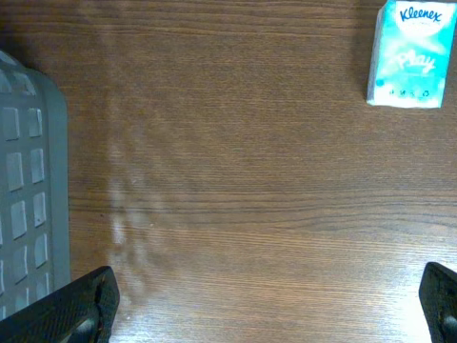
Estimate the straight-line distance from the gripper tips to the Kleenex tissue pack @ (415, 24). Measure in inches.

9 inches

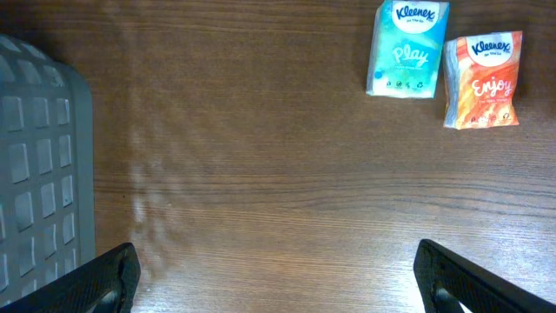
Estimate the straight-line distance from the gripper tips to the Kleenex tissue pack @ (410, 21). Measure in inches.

9 inches

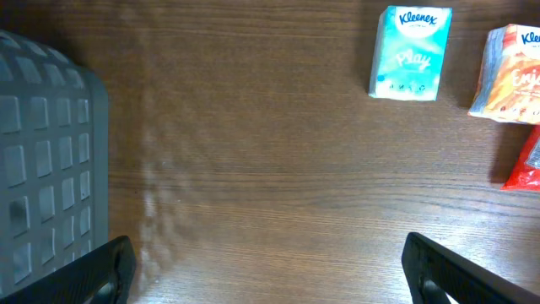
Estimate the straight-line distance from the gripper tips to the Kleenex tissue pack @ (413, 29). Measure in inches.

9 inches

